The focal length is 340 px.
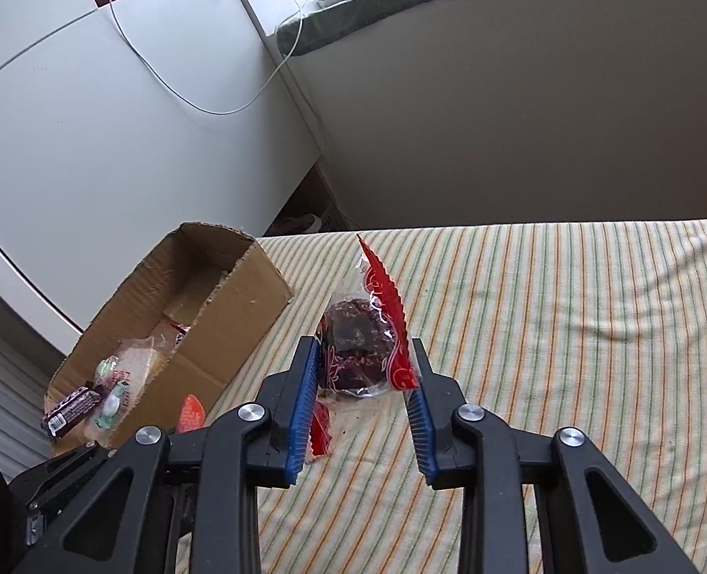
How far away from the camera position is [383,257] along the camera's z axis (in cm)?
27.6

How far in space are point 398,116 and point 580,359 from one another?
0.600 metres

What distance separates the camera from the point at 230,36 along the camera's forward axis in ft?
1.632

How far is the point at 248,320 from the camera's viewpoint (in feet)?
0.832

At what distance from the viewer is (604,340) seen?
161 millimetres

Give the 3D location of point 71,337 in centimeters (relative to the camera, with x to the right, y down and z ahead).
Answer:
(-35.9, 7.4, 32.6)

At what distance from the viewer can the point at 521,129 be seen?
536mm

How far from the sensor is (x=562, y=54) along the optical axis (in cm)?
39.0

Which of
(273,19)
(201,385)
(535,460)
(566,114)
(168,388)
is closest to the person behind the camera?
(535,460)

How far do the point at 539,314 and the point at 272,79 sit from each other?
0.682 metres

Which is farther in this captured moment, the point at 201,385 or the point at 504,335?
the point at 201,385

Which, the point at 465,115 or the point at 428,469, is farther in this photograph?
the point at 465,115

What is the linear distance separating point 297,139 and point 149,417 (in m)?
0.663

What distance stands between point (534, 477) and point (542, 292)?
0.530ft

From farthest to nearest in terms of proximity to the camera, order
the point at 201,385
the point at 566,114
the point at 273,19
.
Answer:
the point at 273,19, the point at 566,114, the point at 201,385

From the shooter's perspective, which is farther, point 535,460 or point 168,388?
point 168,388

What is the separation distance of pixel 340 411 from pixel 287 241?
0.248 m

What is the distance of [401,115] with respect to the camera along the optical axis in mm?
618

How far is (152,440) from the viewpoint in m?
0.064

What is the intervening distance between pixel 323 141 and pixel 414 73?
0.942 feet

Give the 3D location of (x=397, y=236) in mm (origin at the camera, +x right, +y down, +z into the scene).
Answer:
(38, -43, 288)

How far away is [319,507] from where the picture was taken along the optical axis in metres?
0.168

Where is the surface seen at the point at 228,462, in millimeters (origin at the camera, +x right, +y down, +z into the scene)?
(-26, 37, 62)
